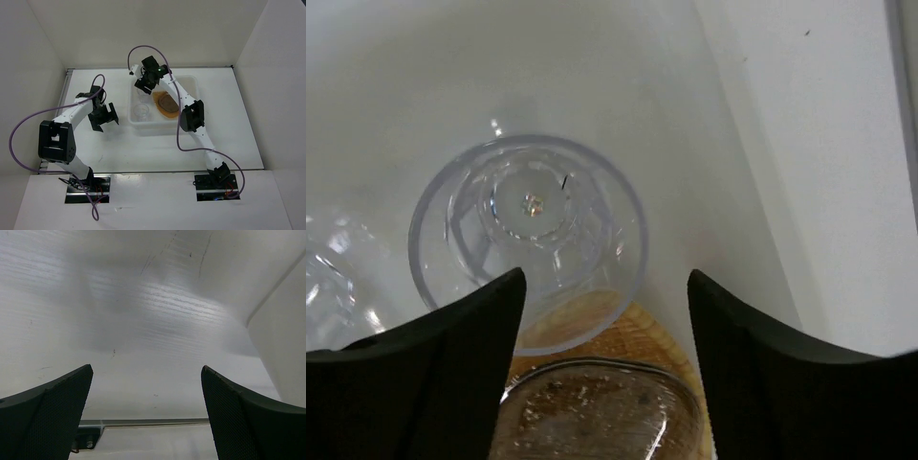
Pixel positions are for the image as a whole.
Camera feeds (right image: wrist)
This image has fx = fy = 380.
[INFO] the plate at (636,331) distance (gripper tips): 3.2 inches.
